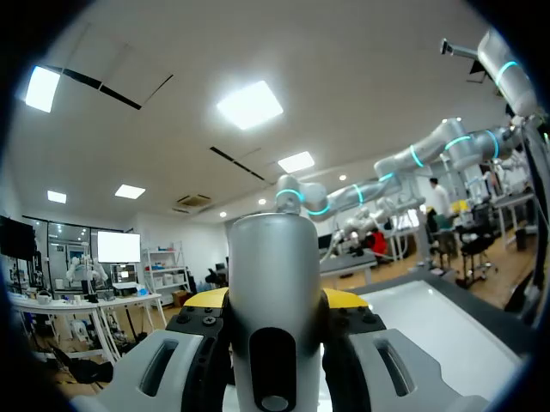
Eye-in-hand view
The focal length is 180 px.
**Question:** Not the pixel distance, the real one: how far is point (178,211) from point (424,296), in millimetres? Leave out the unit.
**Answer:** 5308

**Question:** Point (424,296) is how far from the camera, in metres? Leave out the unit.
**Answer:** 0.400

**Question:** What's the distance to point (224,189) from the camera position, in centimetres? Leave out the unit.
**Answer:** 404.2

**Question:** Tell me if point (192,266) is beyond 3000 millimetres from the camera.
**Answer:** Yes.

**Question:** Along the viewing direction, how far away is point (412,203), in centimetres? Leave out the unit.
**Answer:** 163.5

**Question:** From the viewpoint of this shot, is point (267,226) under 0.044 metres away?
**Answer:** No.

